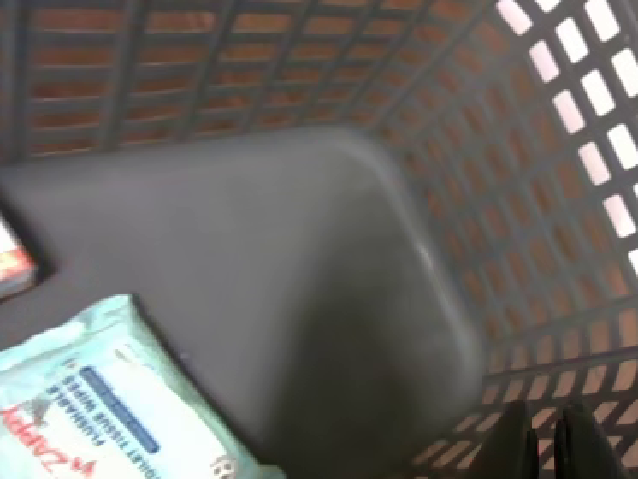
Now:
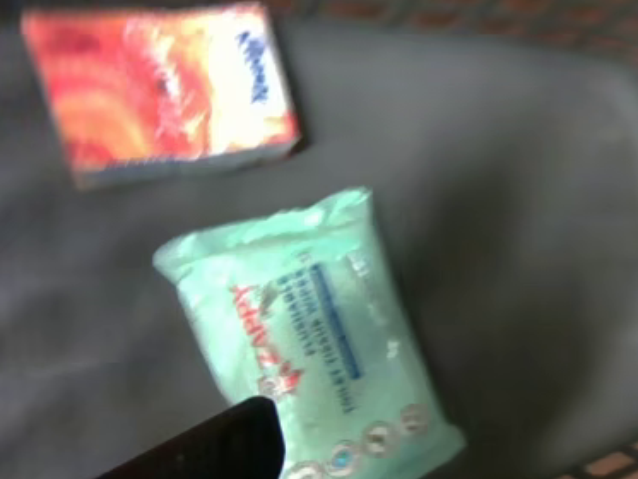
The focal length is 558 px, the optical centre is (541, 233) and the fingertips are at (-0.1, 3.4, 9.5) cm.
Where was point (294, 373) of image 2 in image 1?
[87, 466]
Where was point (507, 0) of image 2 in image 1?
[208, 105]
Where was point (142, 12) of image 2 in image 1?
out of view
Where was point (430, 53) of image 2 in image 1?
[157, 163]
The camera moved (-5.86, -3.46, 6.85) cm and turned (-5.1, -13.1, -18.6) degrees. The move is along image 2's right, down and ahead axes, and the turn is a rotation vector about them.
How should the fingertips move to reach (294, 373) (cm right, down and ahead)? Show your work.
Match in image 1: (87, 466)
Lens distortion: small
Corrected for the turn = (87, 466) rotated by (5.1, 13.1, 18.6) degrees = (241, 270)
Parallax in y = 270 − 373 = -103 px
Pixels from centre = 270 − 233 = 37 px
Depth = (focal length × move down − pixels from centre × move ahead) / parallax = (558 × (-3.46) − 37 × 6.85) / (-103) = (-1930.68 − 253.45) / (-103) = -2184.13 / (-103) = 21.2 cm
Right of the camera = (x − centre x) × depth / focal length = (294 − 541) × 21.2 / 558 = -9.4 cm
Down from the camera = (y − centre y) × depth / focal length = (373 − 233) × 21.2 / 558 = 5.3 cm
Offset = (right, down, depth) − fingertips = (-9.4, 5.3, 21.2) − (-0.1, 3.4, 9.5) = (-9.3, 1.9, 11.7) cm
Would the fingertips close on that exact spot? no
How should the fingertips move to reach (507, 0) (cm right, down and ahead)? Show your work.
Match in image 1: (208, 105)
Lens distortion: small
Corrected for the turn = (208, 105) rotated by (5.1, 13.1, 18.6) degrees = (414, -8)
Parallax in x = 414 − 507 = -93 px
Pixels from centre = 414 − 541 = -127 px
Depth = (focal length × move right − pixels from centre × move ahead) / parallax = (558 × (-5.86) − (-127) × 6.85) / (-93) = (-3269.88 − (-869.95)) / (-93) = -2399.93 / (-93) = 25.8 cm
Right of the camera = (x − centre x) × depth / focal length = (507 − 541) × 25.8 / 558 = -1.6 cm
Down from the camera = (y − centre y) × depth / focal length = (0 − 233) × 25.8 / 558 = -10.8 cm
Offset = (right, down, depth) − fingertips = (-1.6, -10.8, 25.8) − (-0.1, 3.4, 9.5) = (-1.5, -14.2, 16.3) cm
Would the fingertips close on that exact spot? no
